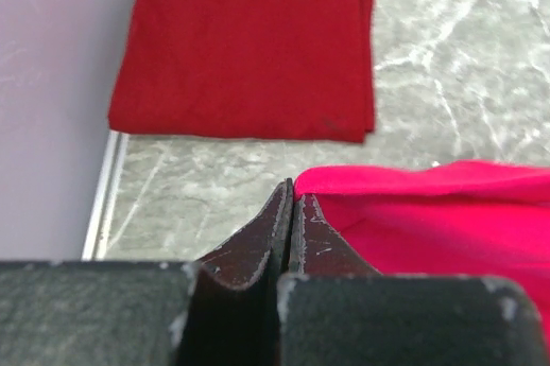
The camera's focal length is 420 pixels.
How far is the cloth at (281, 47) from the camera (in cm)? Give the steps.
Real size ≈ 26.8 cm
Opposite edges: (128, 42), (370, 50)
Apparent size = √((370 − 128)² + (50 − 42)²) = 242 px
Depth = focal length × real size ÷ apparent size = 420 × 26.8 ÷ 242 = 46.5 cm
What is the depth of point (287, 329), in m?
0.031
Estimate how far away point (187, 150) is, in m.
0.438
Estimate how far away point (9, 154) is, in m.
0.357
